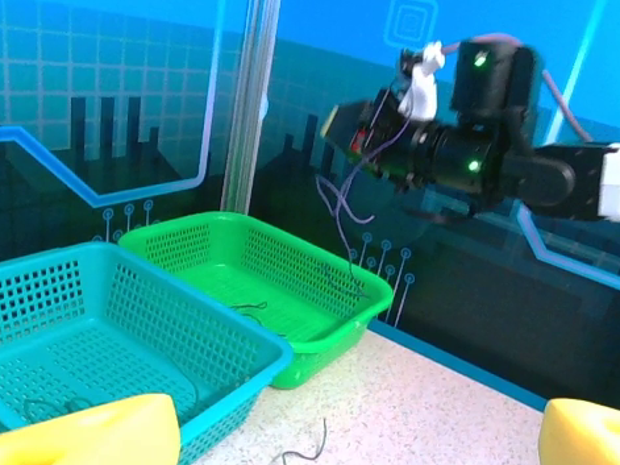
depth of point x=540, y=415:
28 inches.
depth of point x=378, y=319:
35 inches.
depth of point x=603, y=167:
14 inches.
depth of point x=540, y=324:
29 inches.
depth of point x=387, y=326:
35 inches.
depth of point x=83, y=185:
28 inches.
